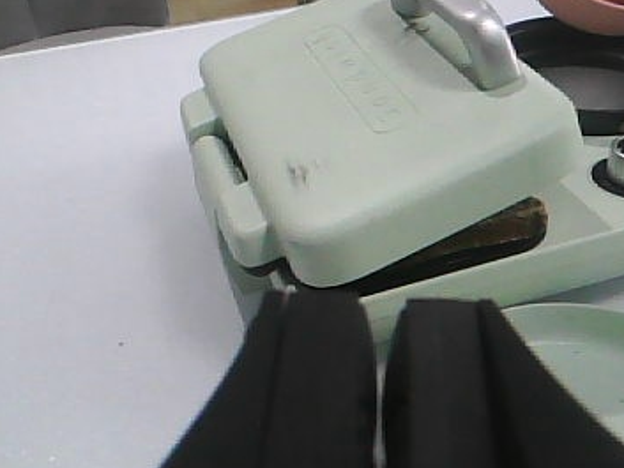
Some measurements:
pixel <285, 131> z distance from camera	47.7 centimetres
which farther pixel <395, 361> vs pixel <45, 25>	Pixel <45, 25>
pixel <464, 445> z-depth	8.9 centimetres
